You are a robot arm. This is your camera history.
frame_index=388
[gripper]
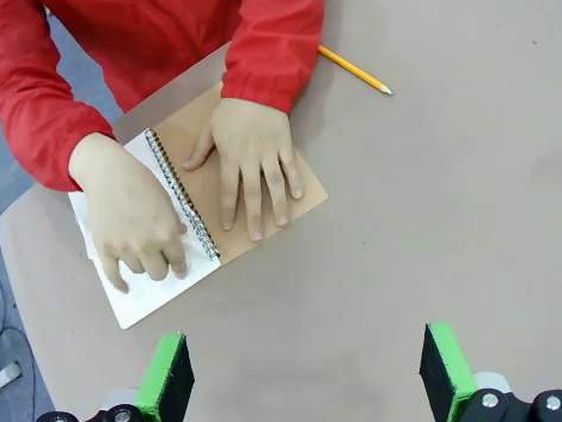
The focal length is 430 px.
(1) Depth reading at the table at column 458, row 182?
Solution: 43.1 cm
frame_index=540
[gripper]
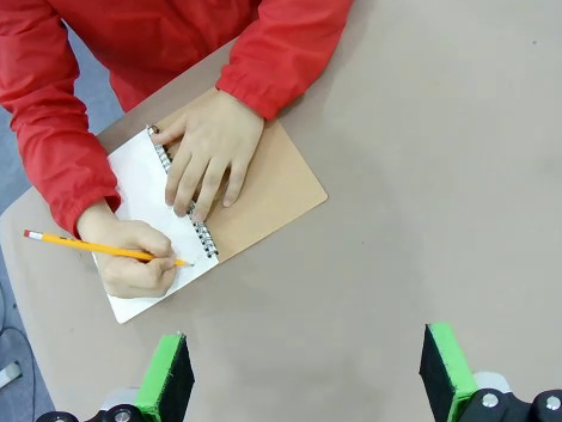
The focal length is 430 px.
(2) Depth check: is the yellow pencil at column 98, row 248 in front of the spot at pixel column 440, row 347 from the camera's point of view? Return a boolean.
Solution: false
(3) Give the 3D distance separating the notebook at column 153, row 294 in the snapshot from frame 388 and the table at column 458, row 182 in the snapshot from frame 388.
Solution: 35.7 cm
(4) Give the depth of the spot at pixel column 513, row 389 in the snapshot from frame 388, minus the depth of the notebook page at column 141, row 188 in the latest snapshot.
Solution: -15.5 cm
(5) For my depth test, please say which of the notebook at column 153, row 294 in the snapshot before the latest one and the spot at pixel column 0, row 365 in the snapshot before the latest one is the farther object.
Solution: the spot at pixel column 0, row 365 in the snapshot before the latest one
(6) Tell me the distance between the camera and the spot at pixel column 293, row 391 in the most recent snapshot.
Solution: 40.8 cm
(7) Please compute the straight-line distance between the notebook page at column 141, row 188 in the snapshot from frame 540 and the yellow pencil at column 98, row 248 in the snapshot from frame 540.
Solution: 11.4 cm
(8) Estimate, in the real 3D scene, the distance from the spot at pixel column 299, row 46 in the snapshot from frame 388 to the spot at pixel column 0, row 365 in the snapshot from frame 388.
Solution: 182.4 cm
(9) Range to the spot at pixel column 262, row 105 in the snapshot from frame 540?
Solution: 45.7 cm
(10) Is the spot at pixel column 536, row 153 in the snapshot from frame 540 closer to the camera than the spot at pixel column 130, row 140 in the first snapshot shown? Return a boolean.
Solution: true
